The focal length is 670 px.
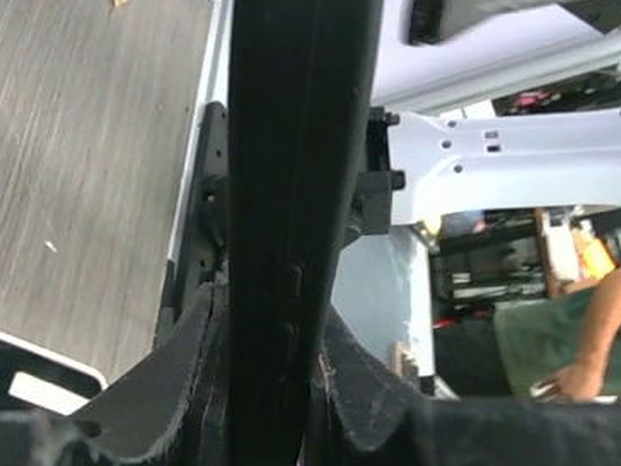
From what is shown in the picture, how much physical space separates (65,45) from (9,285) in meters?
0.16

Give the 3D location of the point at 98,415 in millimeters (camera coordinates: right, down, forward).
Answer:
(-24, 21, 76)

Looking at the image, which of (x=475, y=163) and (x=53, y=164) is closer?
(x=53, y=164)

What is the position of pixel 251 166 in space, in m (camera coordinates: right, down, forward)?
(-0.006, -0.007, 0.066)

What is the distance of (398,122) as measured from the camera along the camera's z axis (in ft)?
1.45

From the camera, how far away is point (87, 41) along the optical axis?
427 mm

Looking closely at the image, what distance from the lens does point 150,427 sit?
7.2cm

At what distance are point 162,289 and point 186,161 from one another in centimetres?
11.0

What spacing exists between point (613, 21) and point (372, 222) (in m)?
0.21

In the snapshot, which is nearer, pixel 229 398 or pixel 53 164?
pixel 229 398

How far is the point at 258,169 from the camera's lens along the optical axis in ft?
0.22

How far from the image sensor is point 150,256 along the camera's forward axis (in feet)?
1.45

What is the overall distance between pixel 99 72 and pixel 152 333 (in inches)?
6.85

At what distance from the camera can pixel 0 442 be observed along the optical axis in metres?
0.03

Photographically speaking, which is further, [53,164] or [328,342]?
[53,164]

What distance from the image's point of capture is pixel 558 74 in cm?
69.9

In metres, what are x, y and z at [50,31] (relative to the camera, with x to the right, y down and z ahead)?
(-0.159, -0.123, 0.397)

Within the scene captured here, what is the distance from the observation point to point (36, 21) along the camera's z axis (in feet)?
1.27

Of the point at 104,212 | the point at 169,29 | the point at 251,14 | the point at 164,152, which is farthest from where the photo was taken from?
the point at 169,29

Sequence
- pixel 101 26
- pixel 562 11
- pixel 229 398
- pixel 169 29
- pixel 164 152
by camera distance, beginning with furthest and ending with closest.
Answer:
pixel 562 11
pixel 169 29
pixel 164 152
pixel 101 26
pixel 229 398

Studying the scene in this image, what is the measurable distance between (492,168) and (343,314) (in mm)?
322

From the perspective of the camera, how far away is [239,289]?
0.08 m

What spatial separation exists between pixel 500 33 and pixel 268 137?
0.69 meters
